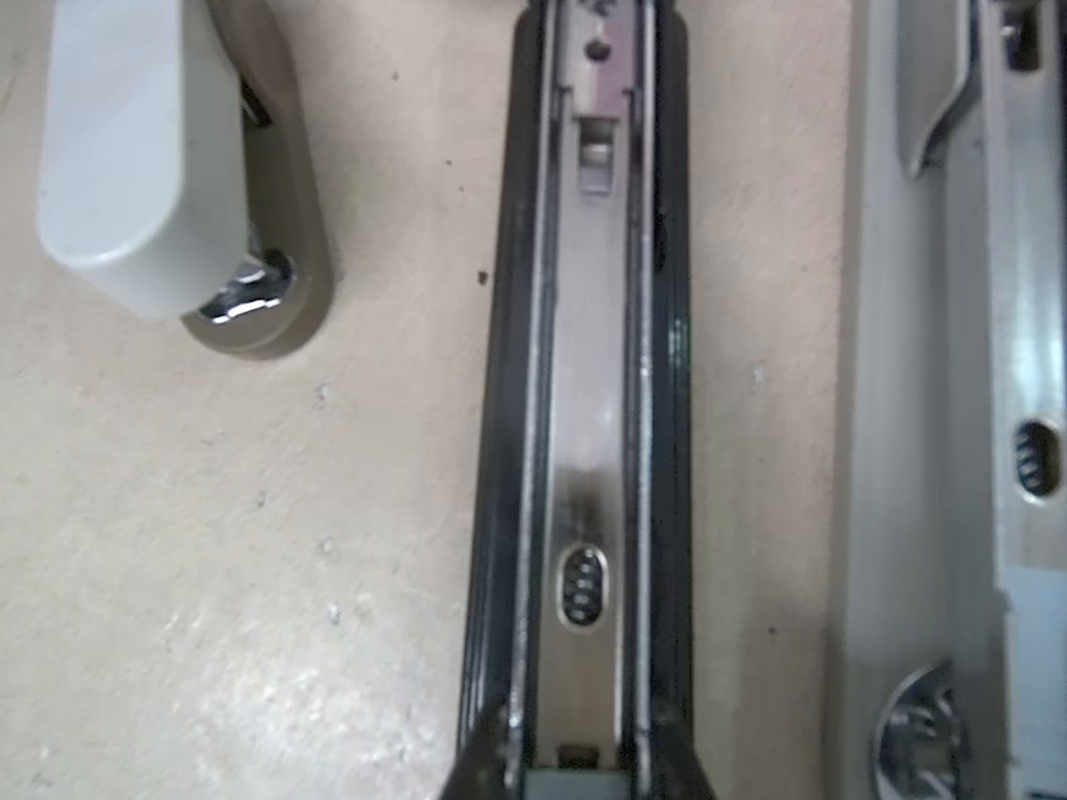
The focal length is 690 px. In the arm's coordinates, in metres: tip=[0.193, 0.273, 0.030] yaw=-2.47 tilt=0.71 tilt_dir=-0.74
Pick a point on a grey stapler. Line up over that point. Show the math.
Grey stapler: at (1020, 385)
Going straight down, the gripper lands at: (569, 748)
Gap right in the picture ≈ 0.060 m
Gap up in the picture ≈ 0.043 m
Picture right, in the arm's axes = (cos(yaw), sin(yaw)) = (cos(-2.47), sin(-2.47)) = (-0.783, -0.622)
Picture up, in the arm's axes = (-sin(yaw), cos(yaw)) = (0.622, -0.783)
Move = gap right · picture right + gap up · picture up = 0.060 · (-0.783, -0.622) + 0.043 · (0.622, -0.783) = (-0.020, -0.071) m
New position = tip + move = (0.193, 0.273) + (-0.020, -0.071) = (0.173, 0.202) m
Distance to move = √((-0.020)² + (-0.071)²) = 0.074 m
Lined up to begin with (within 0.02 m)? 0.074 ≥ 0.02, so no
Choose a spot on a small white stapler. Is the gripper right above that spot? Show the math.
Small white stapler: at (140, 139)
Going straight down, the gripper lands at: (569, 748)
Gap right in the picture ≈ -0.057 m
Gap up in the picture ≈ 0.077 m
Picture right, in the arm's axes = (cos(yaw), sin(yaw)) = (cos(-2.47), sin(-2.47)) = (-0.783, -0.622)
Picture up, in the arm's axes = (-sin(yaw), cos(yaw)) = (0.622, -0.783)
Move = gap right · picture right + gap up · picture up = -0.057 · (-0.783, -0.622) + 0.077 · (0.622, -0.783) = (0.093, -0.025) m
New position = tip + move = (0.193, 0.273) + (0.093, -0.025) = (0.286, 0.248) m
Distance to move = √(0.093² + (-0.025)²) = 0.096 m
Lined up (within 0.02 m)? 0.096 ≥ 0.02, so no
